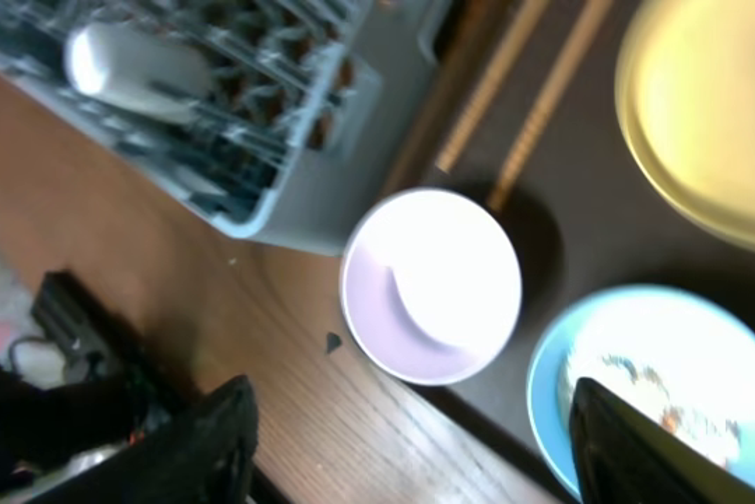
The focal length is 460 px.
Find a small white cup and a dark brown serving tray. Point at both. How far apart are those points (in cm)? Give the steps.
Small white cup: at (119, 58), depth ≈ 35.5 cm
Dark brown serving tray: at (600, 237), depth ≈ 28.7 cm
Offset across the image ≈ 37.8 cm
Depth offset = 35.5 − 28.7 = 6.8 cm
Total distance = √(offset across the image² + depth offset²) = √(37.8² + 6.8²) = 38.4 cm
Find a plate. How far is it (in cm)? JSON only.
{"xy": [650, 324], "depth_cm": 25.2}
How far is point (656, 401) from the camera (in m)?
0.257
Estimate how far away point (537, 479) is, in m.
0.291
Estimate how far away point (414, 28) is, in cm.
30.2
